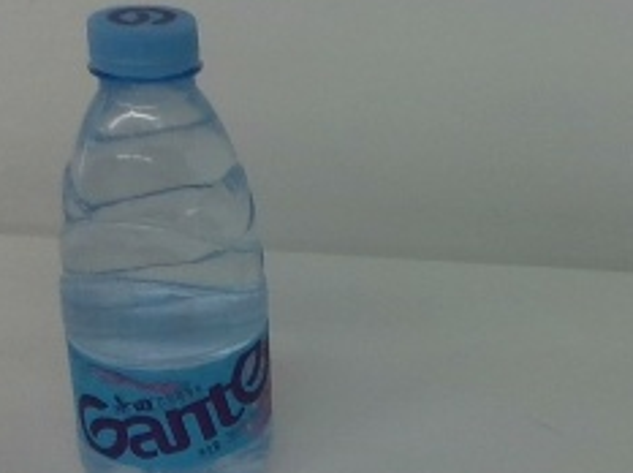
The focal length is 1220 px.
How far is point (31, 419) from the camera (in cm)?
47.1
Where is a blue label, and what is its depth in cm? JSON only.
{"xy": [167, 417], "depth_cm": 40.7}
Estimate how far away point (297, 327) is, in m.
0.55
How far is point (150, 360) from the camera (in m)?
0.40
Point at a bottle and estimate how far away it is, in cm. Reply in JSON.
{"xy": [158, 240], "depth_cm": 38.8}
